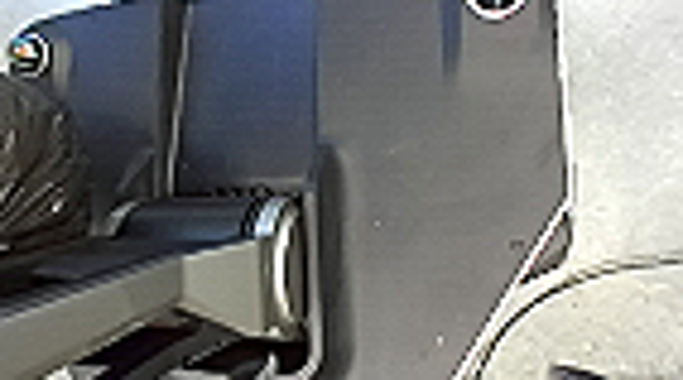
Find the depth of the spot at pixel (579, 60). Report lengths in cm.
About 63.6 cm.
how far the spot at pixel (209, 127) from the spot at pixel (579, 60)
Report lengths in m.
About 0.539 m.
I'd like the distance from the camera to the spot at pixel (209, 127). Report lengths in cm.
About 48.9 cm.
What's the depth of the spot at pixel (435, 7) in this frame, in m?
About 0.399 m.
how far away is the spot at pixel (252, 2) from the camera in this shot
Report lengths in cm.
About 50.0 cm.
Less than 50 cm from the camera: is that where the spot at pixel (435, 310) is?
Yes.
